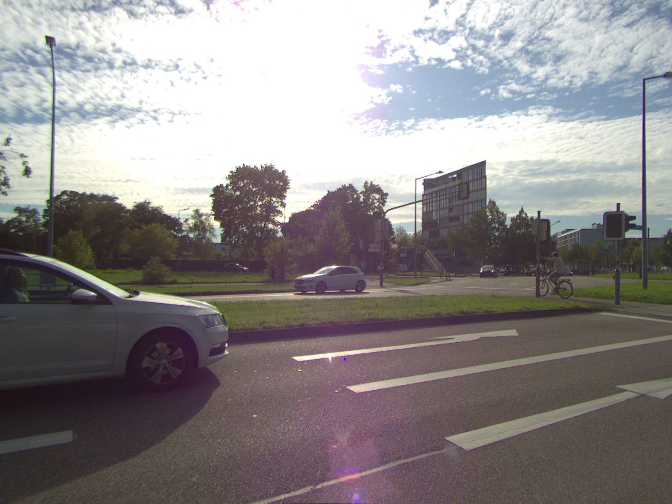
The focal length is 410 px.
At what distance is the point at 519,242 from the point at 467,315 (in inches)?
2994

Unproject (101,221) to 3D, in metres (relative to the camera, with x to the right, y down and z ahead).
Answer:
(-44.12, -5.57, 76.98)

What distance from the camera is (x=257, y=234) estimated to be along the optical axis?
260 ft

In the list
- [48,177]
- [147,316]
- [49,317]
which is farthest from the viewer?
[48,177]

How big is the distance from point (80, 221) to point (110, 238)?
745 centimetres

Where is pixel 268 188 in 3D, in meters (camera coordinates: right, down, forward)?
(-12.17, -11.05, 74.57)

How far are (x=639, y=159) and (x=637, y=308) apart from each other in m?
10.0

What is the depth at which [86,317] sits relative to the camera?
13.3 ft

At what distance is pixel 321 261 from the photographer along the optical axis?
36211mm

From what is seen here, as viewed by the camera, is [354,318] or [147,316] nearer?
[147,316]

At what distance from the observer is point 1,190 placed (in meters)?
19.1

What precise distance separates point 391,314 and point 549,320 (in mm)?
4000

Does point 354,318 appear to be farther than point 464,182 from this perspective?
No

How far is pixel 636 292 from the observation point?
16559 mm

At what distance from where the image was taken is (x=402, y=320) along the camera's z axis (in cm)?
892

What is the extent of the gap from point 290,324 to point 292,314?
90cm

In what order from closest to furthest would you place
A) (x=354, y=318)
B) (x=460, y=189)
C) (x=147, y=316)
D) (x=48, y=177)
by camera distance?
(x=147, y=316), (x=354, y=318), (x=48, y=177), (x=460, y=189)

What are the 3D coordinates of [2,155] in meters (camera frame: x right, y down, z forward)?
(-15.84, -4.41, 19.37)

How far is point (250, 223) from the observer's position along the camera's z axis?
245 ft

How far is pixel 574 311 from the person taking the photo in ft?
38.0

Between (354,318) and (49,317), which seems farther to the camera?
(354,318)

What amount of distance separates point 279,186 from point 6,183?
59479 millimetres

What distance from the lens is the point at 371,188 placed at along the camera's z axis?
72.5 metres
